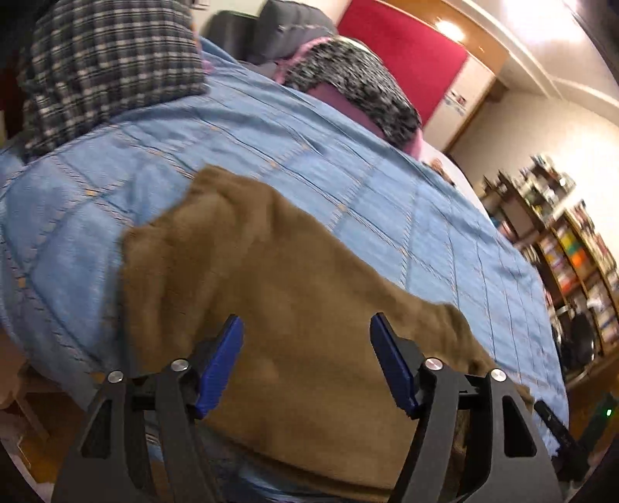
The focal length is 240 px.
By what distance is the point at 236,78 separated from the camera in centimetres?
54.5

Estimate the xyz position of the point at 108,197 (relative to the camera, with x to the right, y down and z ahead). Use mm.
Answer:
(-213, -63, 185)

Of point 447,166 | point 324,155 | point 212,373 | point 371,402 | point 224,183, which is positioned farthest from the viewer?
point 447,166

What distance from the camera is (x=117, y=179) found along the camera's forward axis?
208 mm

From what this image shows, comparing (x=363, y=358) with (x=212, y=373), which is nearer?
(x=212, y=373)

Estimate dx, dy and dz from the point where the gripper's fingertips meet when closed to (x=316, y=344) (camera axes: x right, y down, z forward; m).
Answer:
(0.008, 0.035, 0.048)

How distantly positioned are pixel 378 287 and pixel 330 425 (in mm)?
151

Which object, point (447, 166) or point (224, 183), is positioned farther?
point (447, 166)

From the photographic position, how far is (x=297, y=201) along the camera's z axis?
332mm

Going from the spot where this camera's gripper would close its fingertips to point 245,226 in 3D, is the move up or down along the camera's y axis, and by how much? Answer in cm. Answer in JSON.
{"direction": "up", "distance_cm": 5.7}

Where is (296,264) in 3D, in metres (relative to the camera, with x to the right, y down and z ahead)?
(-0.008, 0.008, 0.210)

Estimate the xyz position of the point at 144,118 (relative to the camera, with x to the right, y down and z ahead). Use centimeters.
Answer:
(-27.9, -23.8, 28.9)

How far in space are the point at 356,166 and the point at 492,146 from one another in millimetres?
4862

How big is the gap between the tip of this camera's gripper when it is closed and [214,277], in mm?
69

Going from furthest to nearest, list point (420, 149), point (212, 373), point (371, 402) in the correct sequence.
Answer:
point (420, 149), point (371, 402), point (212, 373)

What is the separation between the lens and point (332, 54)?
995mm

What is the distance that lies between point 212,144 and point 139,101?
191mm

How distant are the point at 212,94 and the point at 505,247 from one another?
1051 millimetres

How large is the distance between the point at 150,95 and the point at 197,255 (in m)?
0.408

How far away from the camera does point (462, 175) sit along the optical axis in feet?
7.022

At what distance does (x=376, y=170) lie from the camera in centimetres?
54.1

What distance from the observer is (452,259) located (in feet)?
1.483

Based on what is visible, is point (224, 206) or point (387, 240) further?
point (387, 240)

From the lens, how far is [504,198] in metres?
2.621

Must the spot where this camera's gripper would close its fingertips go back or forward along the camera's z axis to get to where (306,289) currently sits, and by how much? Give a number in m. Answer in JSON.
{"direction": "forward", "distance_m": 0.072}

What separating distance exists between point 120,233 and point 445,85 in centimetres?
376.8

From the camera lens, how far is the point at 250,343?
155 mm
